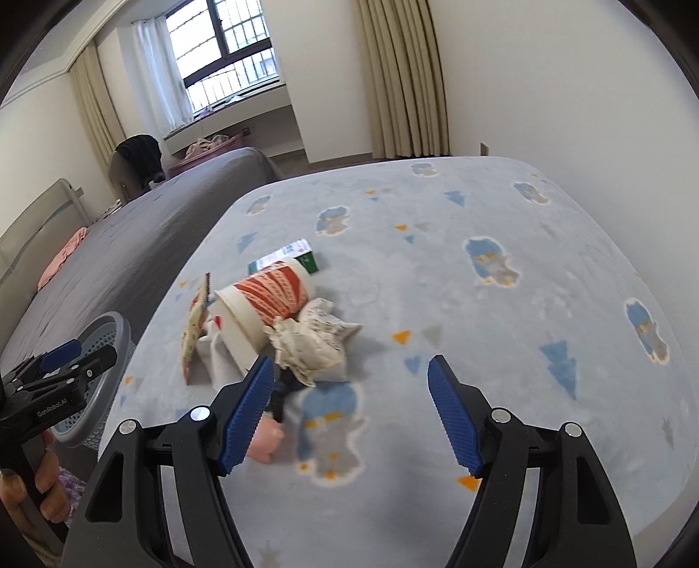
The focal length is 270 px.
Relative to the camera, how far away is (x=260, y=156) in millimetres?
1021

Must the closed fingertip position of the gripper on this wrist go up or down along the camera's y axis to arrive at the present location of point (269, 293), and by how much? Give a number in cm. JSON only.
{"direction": "up", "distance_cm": 4.1}

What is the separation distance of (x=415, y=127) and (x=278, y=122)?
1.380 meters

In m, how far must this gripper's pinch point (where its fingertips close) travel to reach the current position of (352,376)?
0.087

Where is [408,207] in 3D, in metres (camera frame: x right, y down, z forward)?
(0.085, -0.136, 0.379)

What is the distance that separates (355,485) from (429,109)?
1.880 meters

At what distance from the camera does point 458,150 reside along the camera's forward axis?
135.4cm

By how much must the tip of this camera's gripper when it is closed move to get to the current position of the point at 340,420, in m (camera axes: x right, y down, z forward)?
(-0.009, 0.055, 0.058)

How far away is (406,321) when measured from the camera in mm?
239

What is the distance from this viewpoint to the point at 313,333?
20.0cm

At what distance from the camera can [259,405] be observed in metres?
0.092

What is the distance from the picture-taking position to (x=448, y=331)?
22.1cm

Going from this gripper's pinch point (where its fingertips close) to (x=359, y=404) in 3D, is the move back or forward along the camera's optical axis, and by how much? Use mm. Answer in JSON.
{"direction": "forward", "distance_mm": 64}

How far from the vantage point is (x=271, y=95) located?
1.613 meters

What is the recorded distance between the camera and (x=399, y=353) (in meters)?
0.218

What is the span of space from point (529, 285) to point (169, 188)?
126.9cm

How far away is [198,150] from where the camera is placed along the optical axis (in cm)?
182.7

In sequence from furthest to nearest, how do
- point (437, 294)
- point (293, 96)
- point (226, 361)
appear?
1. point (293, 96)
2. point (437, 294)
3. point (226, 361)

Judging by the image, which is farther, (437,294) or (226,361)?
(437,294)

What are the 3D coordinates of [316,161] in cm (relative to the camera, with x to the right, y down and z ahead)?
(-27.5, -106.4, 188.2)

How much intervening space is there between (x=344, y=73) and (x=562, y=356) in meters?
1.960

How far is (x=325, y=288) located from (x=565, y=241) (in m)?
0.317

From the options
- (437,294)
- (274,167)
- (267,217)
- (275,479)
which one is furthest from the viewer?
(274,167)

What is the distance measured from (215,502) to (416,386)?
174mm

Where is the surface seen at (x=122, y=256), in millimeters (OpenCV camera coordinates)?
(-599, -111, 508)

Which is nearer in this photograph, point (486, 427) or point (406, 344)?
point (486, 427)

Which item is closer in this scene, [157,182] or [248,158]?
[248,158]
